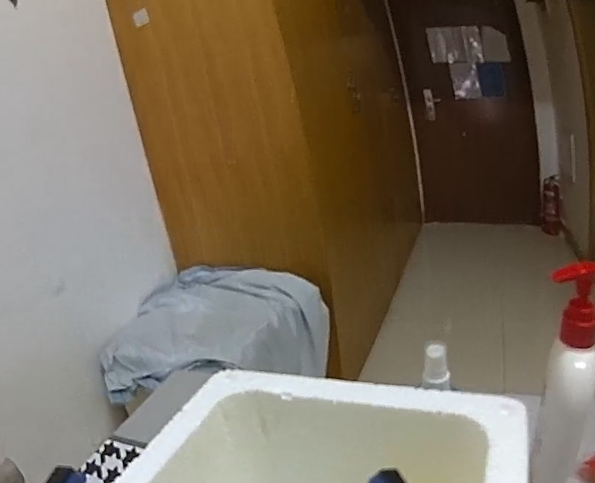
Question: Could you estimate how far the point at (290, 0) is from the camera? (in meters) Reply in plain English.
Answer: About 1.33m.

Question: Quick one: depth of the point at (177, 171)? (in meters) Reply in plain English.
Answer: About 1.51m from the camera.

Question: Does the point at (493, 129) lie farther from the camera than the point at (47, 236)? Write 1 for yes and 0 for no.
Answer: 1

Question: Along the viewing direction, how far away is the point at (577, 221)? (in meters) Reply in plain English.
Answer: The depth is 2.66m.

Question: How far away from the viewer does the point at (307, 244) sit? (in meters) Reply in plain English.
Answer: Estimated at 1.43m.

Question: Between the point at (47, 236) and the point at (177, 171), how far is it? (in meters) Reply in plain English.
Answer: Around 0.53m, point to point.

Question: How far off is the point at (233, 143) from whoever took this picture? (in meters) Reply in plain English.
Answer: The point at (233, 143) sits about 1.41m away.

